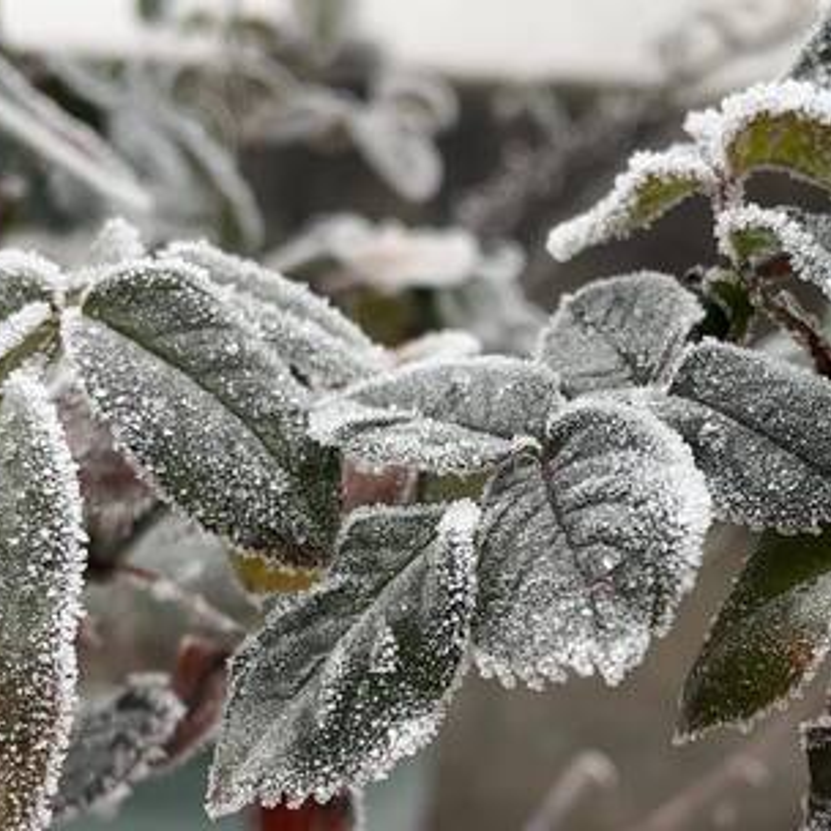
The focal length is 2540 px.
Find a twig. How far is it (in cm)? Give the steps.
Location: (179, 597)
Edge pixels: (118, 567), (241, 632)
Size in pixels = sqrt((241 - 118)**2 + (632 - 567)**2) = 139 px
Actual size ~ 1.7 cm
Distance from the camera = focal length * actual size / size in pixels = 2540 * 1.7 / 139 = 31.1 cm
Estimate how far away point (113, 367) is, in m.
0.243
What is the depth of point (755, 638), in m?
0.238
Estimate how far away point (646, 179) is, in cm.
25.3
